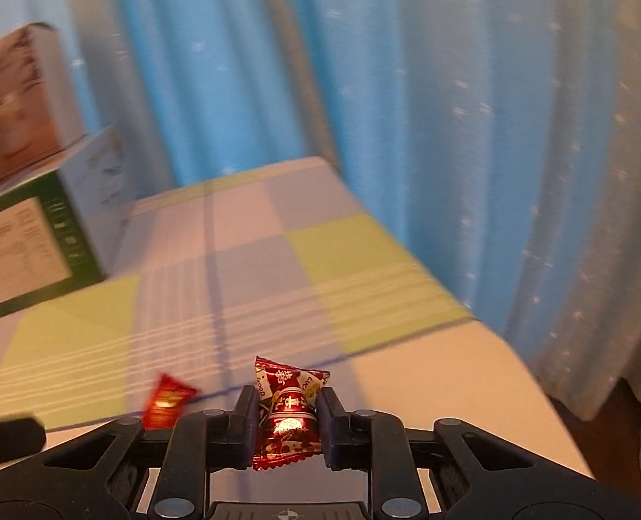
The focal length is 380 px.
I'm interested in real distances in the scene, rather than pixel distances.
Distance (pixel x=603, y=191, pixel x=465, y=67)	403 mm
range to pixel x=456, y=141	579 mm
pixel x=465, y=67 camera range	503 mm
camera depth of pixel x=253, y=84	582 mm
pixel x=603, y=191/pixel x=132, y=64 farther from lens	Pixel x=603, y=191
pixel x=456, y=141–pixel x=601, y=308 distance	566 mm
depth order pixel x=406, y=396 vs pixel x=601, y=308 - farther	Pixel x=601, y=308
